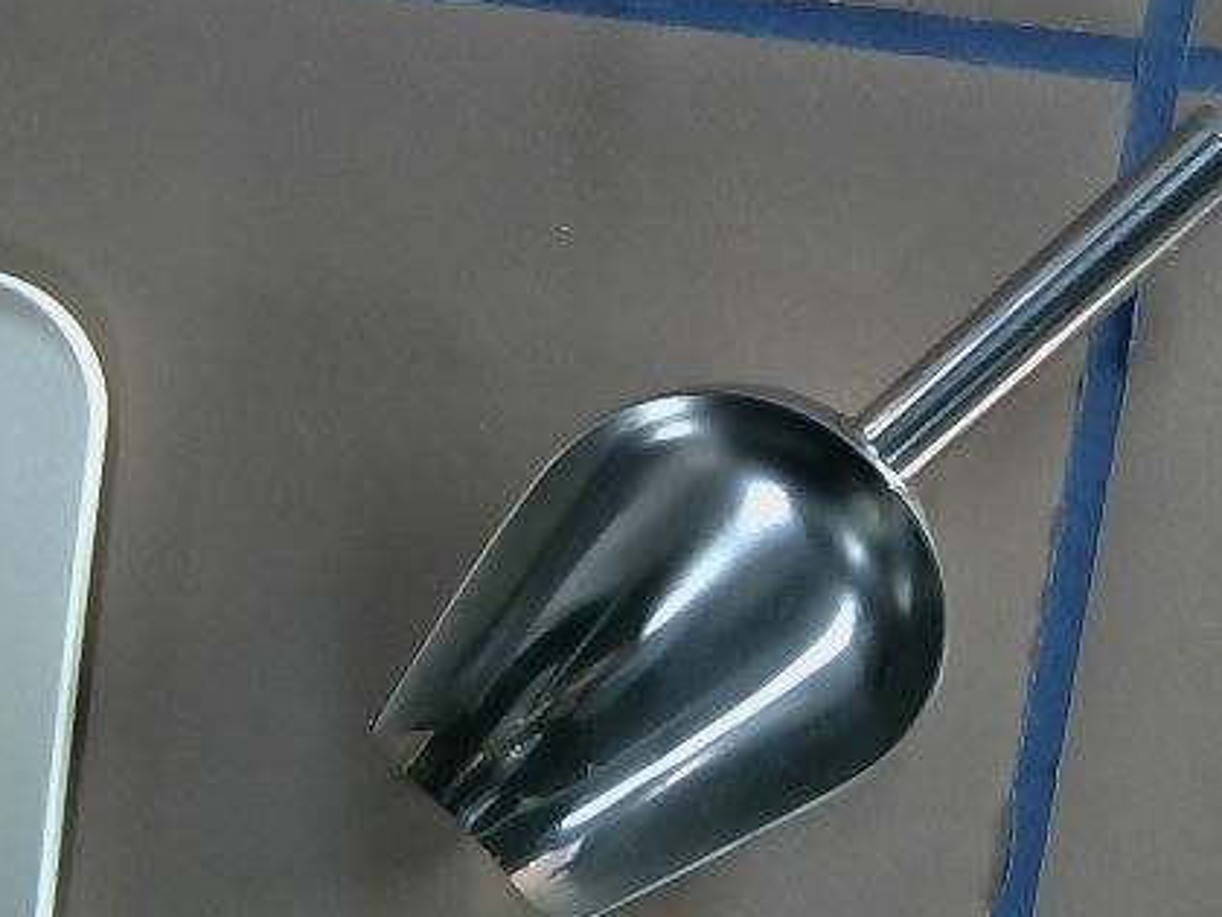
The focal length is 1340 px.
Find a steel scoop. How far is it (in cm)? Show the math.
Pixel: (696, 630)
Edge pixels: (482, 843), (1214, 110)
Span in pixels = √((1214 - 482)² + (843 - 110)²) = 1036 px
Physical span ≈ 23.3 cm
Depth = focal length × physical span / span in pixels = 1340 × 23.3 / 1036 = 30.1 cm
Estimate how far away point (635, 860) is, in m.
0.320
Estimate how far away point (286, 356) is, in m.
0.341
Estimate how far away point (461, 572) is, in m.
0.342
